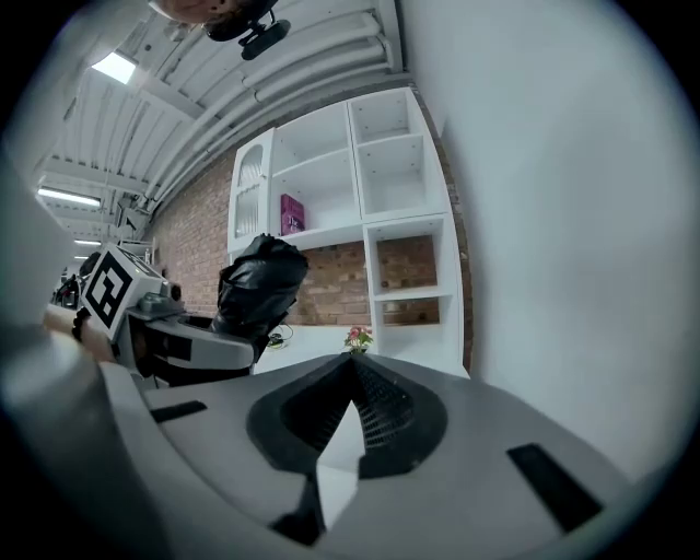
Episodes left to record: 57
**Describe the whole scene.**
A wide fisheye view shows a room with a white shelving unit against a brick wall and a plain white wall on the right. A grey and black gripper fills the bottom of the view, and another device with a black-and-white square marker is on the left. The ceiling is white with exposed pipes and bright lights.

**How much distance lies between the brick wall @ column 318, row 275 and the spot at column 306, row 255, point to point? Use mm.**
146

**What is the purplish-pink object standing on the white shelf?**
It looks like a book or a small box with lettering on it.

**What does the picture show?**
It shows a fisheye view past a gripper towards white shelves in front of a brick wall.

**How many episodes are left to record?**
There are 57 episodes left to record.

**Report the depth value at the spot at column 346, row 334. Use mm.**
855

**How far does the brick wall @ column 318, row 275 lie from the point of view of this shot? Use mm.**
974

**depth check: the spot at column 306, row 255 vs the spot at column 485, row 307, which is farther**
spot at column 306, row 255

